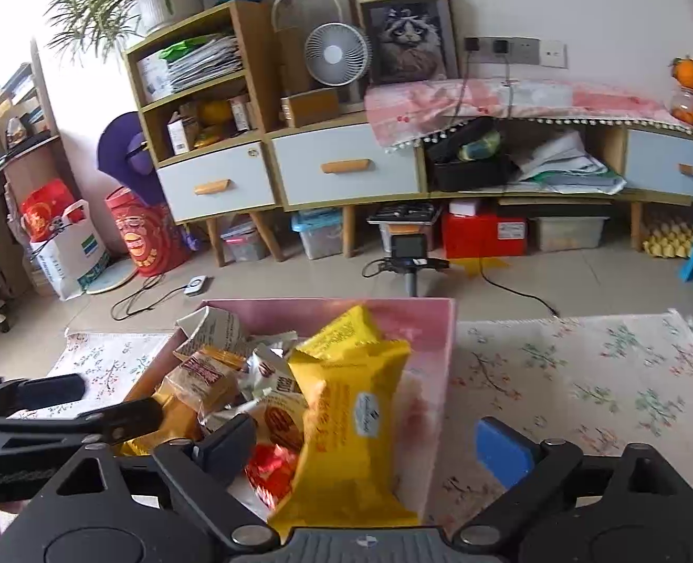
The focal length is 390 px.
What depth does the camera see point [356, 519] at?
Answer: Approximately 15.2 centimetres.
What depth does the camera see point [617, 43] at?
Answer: Approximately 78.5 centimetres.
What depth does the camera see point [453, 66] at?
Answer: Approximately 96.5 centimetres.
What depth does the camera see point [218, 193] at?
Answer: Approximately 105.4 centimetres.
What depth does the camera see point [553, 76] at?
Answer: Approximately 92.1 centimetres.
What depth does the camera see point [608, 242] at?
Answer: Approximately 96.5 centimetres.
